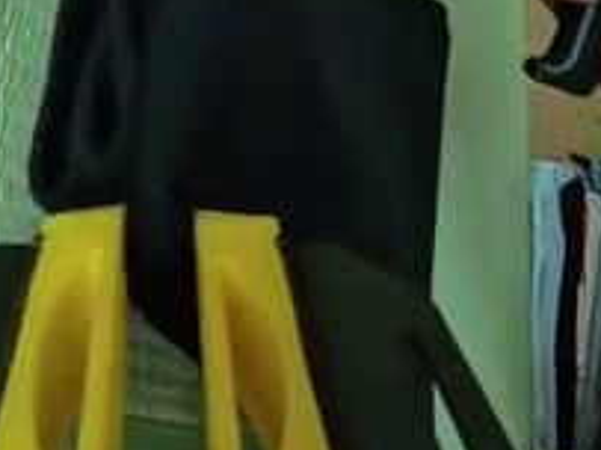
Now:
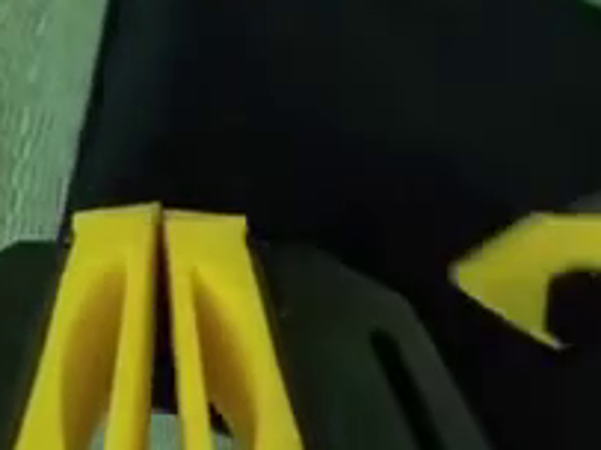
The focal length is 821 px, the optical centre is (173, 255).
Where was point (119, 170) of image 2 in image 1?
[98, 75]
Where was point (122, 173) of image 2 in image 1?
[101, 78]
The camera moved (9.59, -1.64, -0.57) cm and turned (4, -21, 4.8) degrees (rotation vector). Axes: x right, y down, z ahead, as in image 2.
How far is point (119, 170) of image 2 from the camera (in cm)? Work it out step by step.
Match in image 1: (98, 75)
Lens distortion: small
Without the rotation = (98, 75) rotated by (-4, 21, -4.8) degrees = (391, 124)
Parallax in x = 391 - 119 = 272 px
Pixels from centre = 391 - 173 = 218 px
Depth = (focal length × move right - pixels from centre × move ahead) / parallax = (821 × 9.59 - 218 × (-0.57)) / 272 = (7873.39 - (-124.26)) / 272 = 7997.65 / 272 = 29.4 cm
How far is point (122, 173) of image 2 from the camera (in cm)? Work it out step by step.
Match in image 1: (101, 78)
Lens distortion: small
Without the rotation = (101, 78) rotated by (-4, 21, -4.8) degrees = (394, 127)
Parallax in x = 394 - 122 = 272 px
Pixels from centre = 394 - 173 = 221 px
Depth = (focal length × move right - pixels from centre × move ahead) / parallax = (821 × 9.59 - 221 × (-0.57)) / 272 = (7873.39 - (-125.97)) / 272 = 7999.36 / 272 = 29.4 cm
